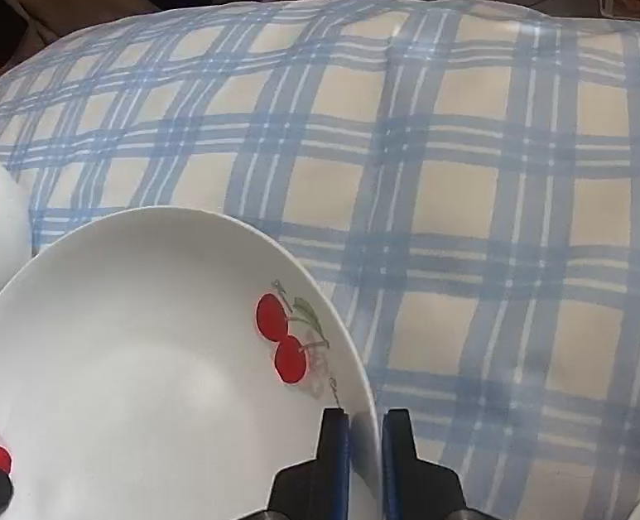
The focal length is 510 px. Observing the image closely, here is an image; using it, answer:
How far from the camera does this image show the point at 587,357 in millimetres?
138

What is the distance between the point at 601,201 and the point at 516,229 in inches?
1.28

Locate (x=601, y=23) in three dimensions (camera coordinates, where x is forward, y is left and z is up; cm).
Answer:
(20.7, -13.6, 12.1)

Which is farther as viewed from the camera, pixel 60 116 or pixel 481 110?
pixel 60 116

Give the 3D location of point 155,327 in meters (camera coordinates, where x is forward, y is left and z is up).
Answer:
(0.174, 0.059, -0.023)

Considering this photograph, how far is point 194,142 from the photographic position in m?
0.235

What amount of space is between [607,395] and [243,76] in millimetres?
212

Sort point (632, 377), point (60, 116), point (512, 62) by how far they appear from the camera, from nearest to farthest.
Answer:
point (632, 377)
point (512, 62)
point (60, 116)

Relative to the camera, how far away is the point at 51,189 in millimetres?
279

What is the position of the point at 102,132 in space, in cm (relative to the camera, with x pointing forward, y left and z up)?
(27.4, 12.8, 7.5)

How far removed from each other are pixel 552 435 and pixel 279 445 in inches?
3.22

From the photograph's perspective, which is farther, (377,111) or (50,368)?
(377,111)

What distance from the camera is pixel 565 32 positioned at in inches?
7.79

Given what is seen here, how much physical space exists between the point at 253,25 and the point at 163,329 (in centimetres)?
18.6

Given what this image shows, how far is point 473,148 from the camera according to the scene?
181 millimetres

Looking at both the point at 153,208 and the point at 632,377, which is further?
the point at 153,208

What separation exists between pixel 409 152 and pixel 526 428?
0.110 m

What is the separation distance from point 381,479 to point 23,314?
0.502ft

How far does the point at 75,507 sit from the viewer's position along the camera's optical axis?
0.158 meters

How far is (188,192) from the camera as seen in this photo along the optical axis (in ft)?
0.735

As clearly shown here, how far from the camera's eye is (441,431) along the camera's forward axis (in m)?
0.147

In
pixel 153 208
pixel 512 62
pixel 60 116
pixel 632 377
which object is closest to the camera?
pixel 632 377

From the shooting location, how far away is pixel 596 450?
5.11 inches
